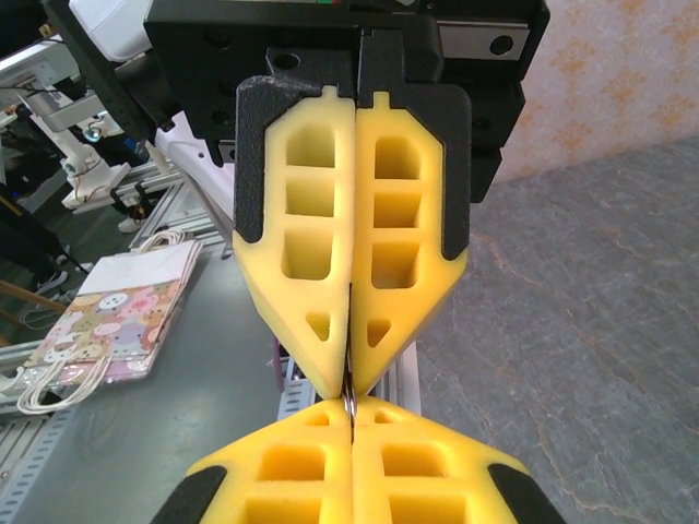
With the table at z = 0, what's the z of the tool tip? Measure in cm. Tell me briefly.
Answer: The tips are 33.5 cm up.
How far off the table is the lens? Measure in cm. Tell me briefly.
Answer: The camera is at 41.8 cm.
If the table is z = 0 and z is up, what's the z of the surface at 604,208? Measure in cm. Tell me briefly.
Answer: Its height is 0.0 cm.
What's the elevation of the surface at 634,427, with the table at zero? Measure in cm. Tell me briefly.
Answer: It's 0.0 cm up.
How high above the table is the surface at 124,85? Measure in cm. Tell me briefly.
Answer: Its height is 35.9 cm.
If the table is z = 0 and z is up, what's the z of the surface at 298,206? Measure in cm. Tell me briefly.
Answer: Its height is 37.2 cm.
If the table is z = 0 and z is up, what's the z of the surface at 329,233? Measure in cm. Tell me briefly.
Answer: Its height is 36.8 cm.
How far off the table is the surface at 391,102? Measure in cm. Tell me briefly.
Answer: It's 38.1 cm up.
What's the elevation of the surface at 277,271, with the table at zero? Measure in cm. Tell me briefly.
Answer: Its height is 36.7 cm.
